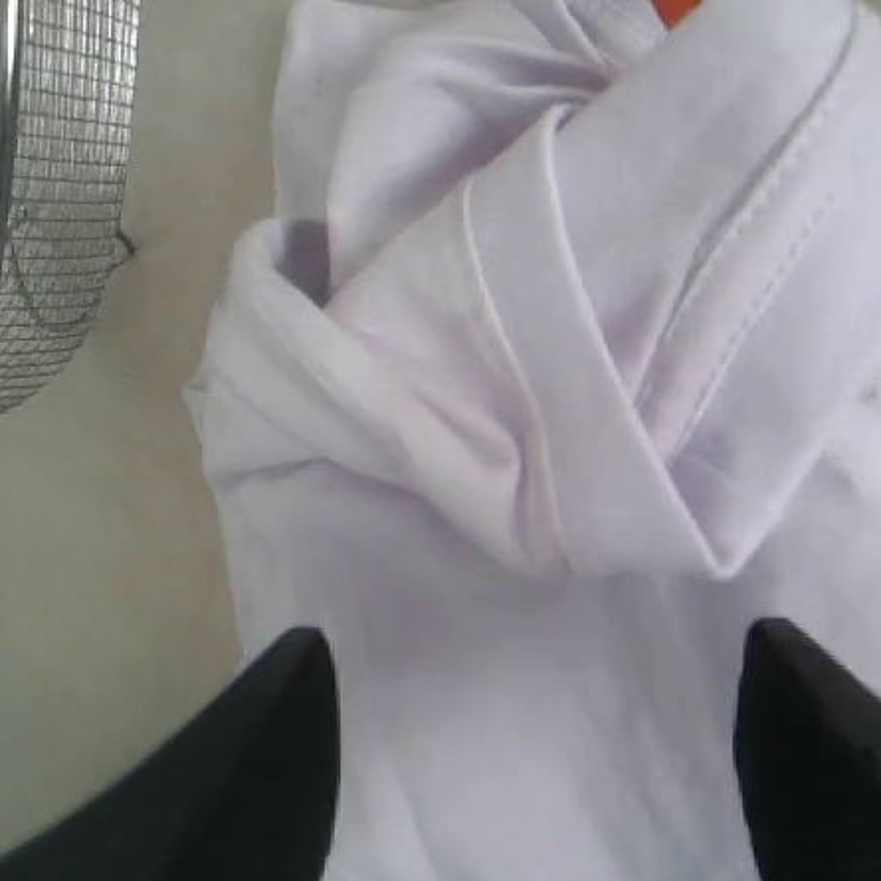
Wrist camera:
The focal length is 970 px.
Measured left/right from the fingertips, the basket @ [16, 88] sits 14.9 centimetres left.
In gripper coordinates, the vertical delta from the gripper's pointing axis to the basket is 6.6 centimetres up.
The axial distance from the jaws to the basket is 20.8 centimetres.
